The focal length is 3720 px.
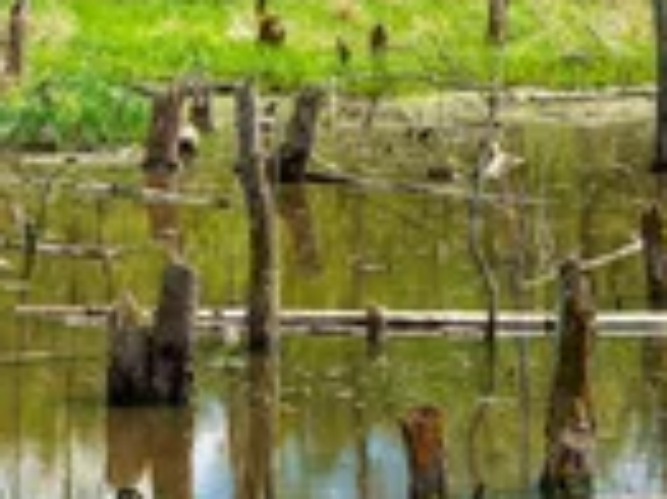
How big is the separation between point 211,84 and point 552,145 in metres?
4.83

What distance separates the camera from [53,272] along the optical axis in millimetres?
21789

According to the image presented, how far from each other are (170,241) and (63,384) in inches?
256

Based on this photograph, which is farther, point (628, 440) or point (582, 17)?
point (582, 17)

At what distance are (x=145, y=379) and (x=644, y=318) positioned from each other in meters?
3.25

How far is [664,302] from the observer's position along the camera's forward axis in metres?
19.4

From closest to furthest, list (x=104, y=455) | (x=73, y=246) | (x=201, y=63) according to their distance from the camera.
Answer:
1. (x=104, y=455)
2. (x=73, y=246)
3. (x=201, y=63)

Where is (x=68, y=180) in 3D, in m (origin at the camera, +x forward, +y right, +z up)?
(27.10, -1.93, 0.50)

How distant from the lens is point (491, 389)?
1681 centimetres

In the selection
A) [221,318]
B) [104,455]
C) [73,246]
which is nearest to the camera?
[104,455]

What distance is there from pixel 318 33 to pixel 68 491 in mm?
26795

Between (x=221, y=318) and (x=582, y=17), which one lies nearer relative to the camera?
(x=221, y=318)

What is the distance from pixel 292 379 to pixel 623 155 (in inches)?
514

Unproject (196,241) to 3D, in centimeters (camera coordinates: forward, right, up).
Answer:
(2369, -88, 5)

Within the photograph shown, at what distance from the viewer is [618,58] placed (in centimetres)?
3752

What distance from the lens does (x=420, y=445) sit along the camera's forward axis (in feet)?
43.7

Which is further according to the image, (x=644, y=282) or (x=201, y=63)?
(x=201, y=63)

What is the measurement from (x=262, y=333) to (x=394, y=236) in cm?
668

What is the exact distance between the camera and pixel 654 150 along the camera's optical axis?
29092 millimetres

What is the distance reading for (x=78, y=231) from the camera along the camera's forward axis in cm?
2440

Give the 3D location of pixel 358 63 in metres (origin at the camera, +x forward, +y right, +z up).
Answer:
(37.82, 0.26, 1.89)

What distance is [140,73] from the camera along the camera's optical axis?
3560cm

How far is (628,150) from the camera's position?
3028 centimetres
